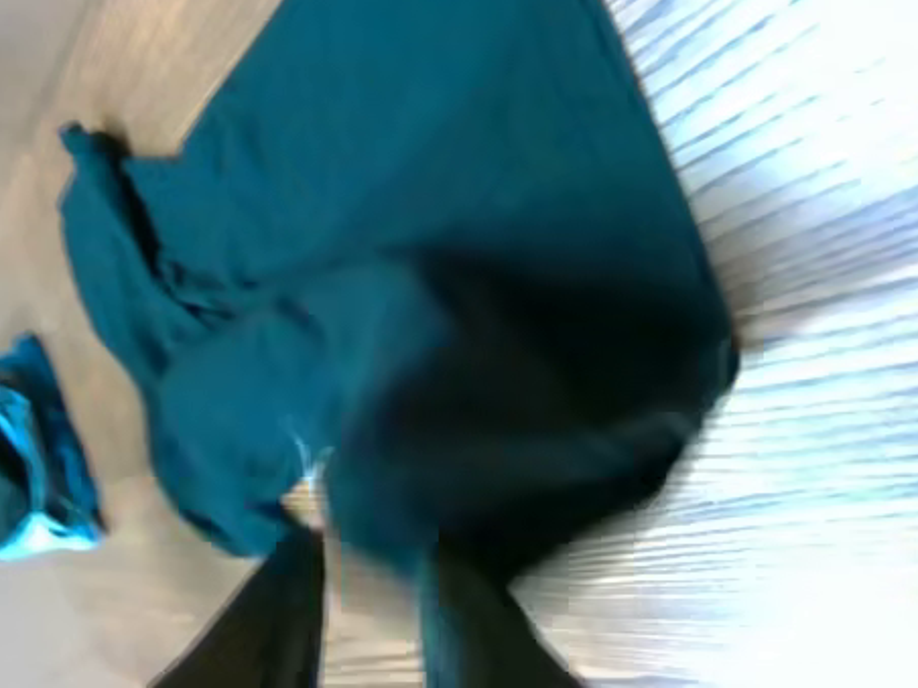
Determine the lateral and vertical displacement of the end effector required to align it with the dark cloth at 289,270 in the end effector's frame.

5.4 centimetres to the left, 7.8 centimetres down

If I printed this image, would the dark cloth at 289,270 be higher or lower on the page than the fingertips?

higher

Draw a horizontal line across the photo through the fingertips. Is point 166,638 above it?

no

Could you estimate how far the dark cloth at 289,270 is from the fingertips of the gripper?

roughly 34.5 centimetres

